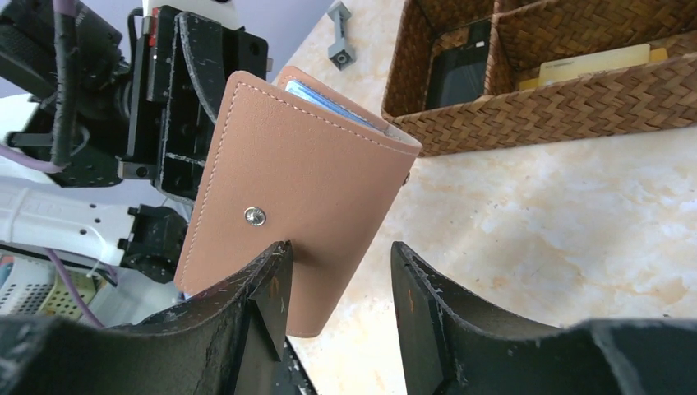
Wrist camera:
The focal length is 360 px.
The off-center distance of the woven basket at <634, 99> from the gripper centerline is 21 cm right.
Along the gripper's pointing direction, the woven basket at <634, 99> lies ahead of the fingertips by 14 cm.
